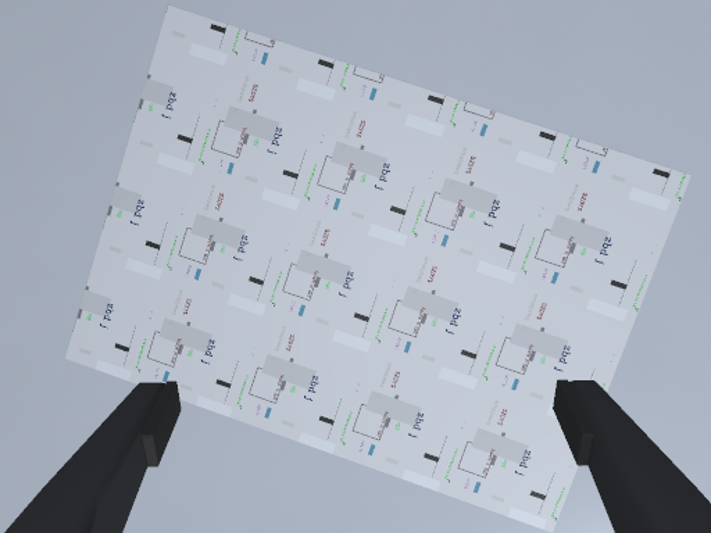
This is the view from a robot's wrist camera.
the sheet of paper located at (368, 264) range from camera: 13.8 in
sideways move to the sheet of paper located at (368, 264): Right by 0.1 in
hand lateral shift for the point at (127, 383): Left by 5.4 in
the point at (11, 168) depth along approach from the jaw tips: 9.8 in
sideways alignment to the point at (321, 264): Left by 0.9 in
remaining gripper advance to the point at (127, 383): 7.9 in
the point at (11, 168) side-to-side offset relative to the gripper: Left by 8.0 in
